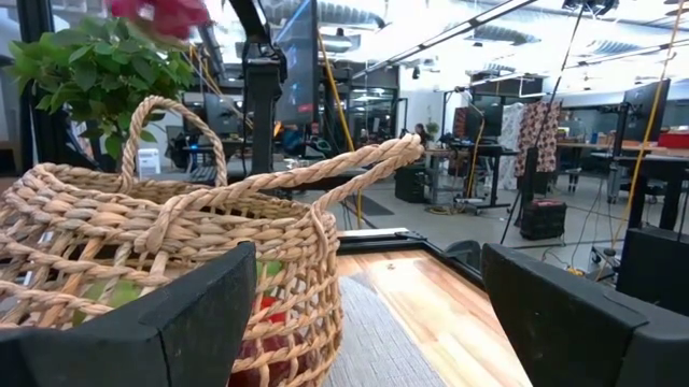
(1) quick check: the basket at (162, 247) left or right of the tool tip
Solution: left
(2) How much more must the gripper move forward for its fingers to be level with the basket at (162, 247)? No need to be exact.
Solution: about 9 cm
